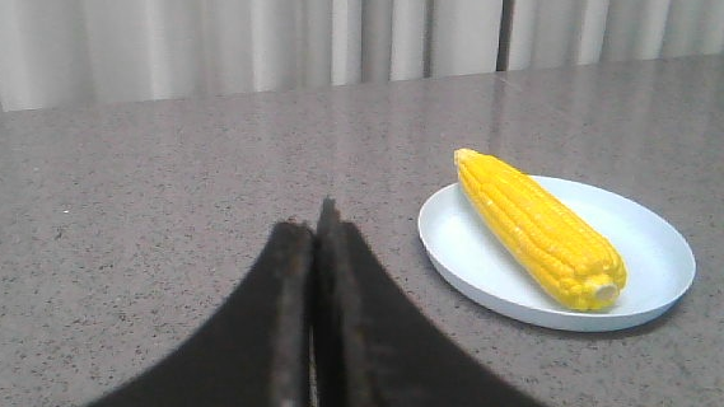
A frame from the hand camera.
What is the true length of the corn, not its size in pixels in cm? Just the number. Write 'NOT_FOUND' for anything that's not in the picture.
15.5
